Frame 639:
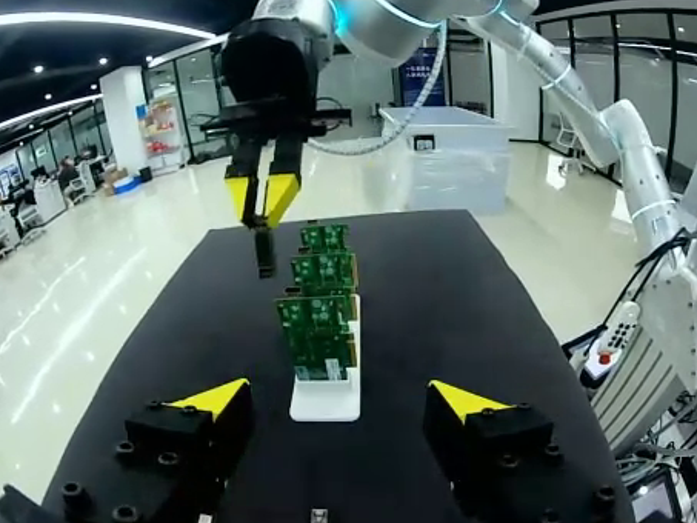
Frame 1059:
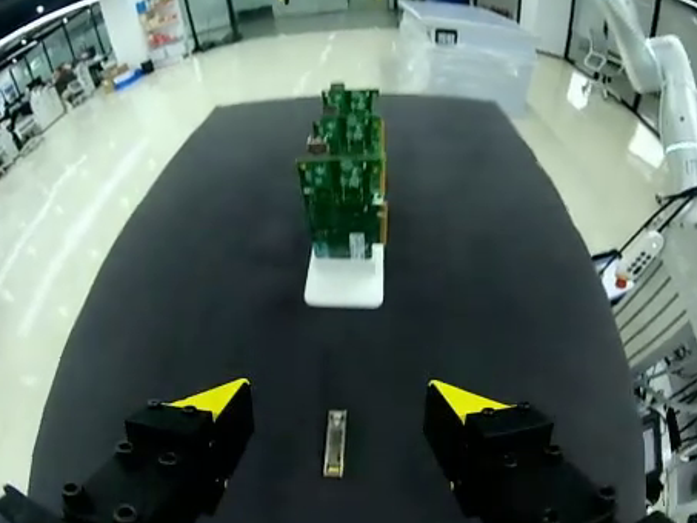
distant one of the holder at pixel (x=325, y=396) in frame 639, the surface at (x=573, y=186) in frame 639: surface at (x=573, y=186) in frame 639
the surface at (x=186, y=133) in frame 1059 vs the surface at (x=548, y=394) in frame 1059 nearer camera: surface at (x=548, y=394) in frame 1059
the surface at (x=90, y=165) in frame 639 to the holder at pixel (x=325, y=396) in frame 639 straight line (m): 7.111
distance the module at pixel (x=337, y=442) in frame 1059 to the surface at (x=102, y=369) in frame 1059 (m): 0.277
